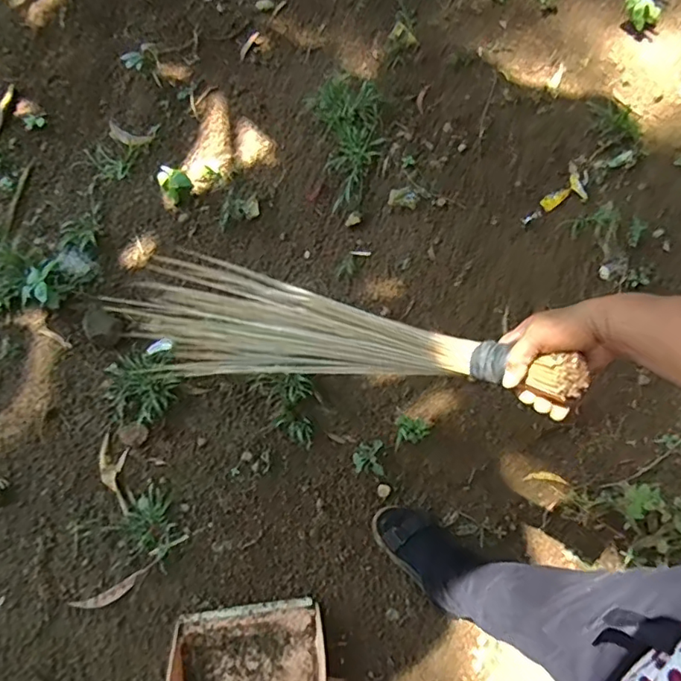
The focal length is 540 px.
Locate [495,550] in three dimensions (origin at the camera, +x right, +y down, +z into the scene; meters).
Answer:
(0.319, 0.431, 1.101)

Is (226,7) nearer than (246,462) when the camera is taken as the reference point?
No

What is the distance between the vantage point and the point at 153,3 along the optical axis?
1491 mm

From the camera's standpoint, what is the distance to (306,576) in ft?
3.505

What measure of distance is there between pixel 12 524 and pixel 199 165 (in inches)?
34.89

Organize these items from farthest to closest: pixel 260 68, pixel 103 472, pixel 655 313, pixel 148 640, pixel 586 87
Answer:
pixel 260 68
pixel 586 87
pixel 103 472
pixel 148 640
pixel 655 313

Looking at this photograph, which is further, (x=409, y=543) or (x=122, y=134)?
(x=122, y=134)

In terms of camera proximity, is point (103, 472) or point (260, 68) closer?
point (103, 472)

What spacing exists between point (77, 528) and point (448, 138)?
1.176 m

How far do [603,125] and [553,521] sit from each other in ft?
2.894

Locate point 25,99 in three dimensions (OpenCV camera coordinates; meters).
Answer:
(-0.835, -0.639, 1.422)

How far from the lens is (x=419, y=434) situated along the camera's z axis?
1.068m

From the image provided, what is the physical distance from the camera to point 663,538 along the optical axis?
106.6cm

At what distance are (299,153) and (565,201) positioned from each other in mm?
637

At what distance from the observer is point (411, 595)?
1.075 metres

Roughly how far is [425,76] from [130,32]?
81.1 centimetres

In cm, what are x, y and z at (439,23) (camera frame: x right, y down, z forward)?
(26.1, -83.3, 140.8)

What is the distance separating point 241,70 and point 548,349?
127.2 cm

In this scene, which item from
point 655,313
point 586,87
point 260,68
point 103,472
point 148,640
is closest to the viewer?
point 655,313

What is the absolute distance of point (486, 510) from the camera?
3.653 ft

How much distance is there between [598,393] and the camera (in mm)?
1065

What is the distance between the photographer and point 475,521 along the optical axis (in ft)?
3.647

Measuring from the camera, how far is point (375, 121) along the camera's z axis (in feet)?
4.201
